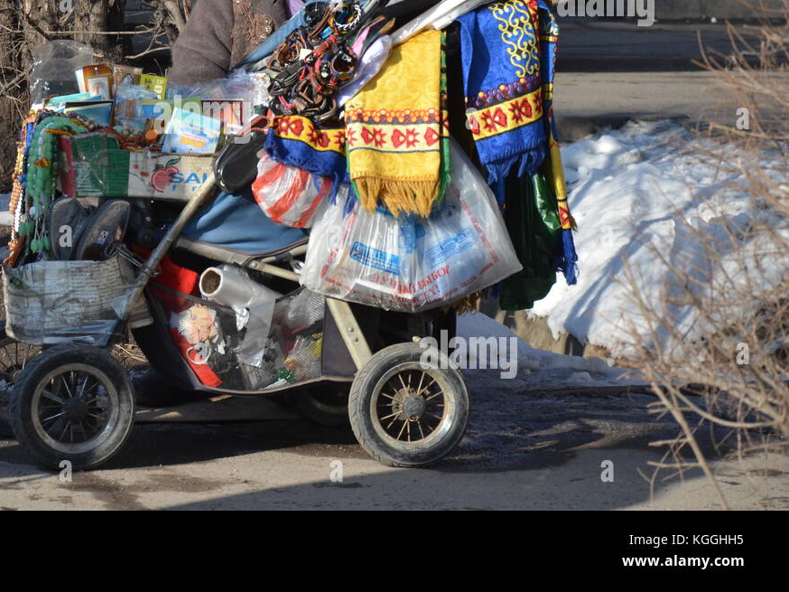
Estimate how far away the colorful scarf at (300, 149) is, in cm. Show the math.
Edges: (264, 149), (345, 149)
Actual size ≈ 21.9 cm
Size in pixels = 345 - 264 = 81 px
Focal length ≈ 2740 px
Distance = focal length × actual size / size in pixels = 2740 × 21.9 / 81 = 740.8 cm
